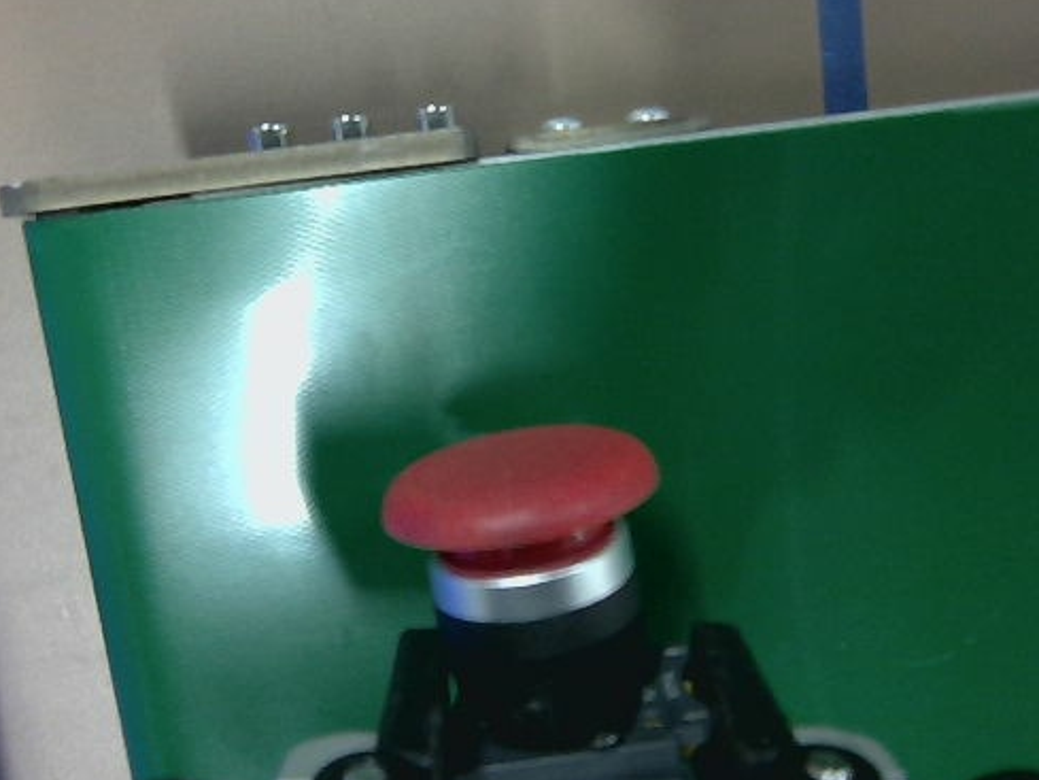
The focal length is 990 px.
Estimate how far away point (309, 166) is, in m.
0.163
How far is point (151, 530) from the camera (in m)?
0.174
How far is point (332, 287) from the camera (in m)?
0.167
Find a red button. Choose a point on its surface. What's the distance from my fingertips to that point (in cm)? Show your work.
Where the fingertips would meet: pixel (583, 684), depth ≈ 16.0 cm
Red button: pixel (540, 485), depth ≈ 14.2 cm
Forward = object depth − fingertip depth = 14.2 − 16.0 = -1.8 cm
Right of the fingertips ≈ -0.8 cm
Down from the fingertips ≈ -3.5 cm
Total distance = √(forward² + right² + down²) = √((-1.8)² + (-0.8)² + (-3.5)²) = 4.0 cm
